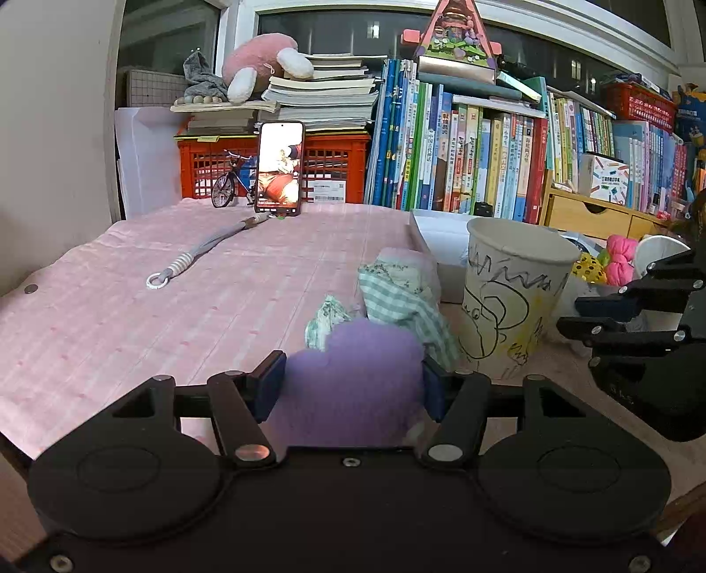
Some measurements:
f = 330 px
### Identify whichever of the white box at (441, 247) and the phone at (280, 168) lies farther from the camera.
The phone.

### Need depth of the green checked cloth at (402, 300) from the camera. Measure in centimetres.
16.7 centimetres.

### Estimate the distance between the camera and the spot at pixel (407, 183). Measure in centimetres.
60.7 centimetres.

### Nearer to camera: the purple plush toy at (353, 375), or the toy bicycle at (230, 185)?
The purple plush toy.

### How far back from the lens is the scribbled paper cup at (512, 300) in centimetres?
16.6 centimetres.

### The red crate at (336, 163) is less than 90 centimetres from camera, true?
Yes.

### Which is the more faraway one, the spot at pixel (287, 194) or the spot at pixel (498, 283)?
The spot at pixel (287, 194).

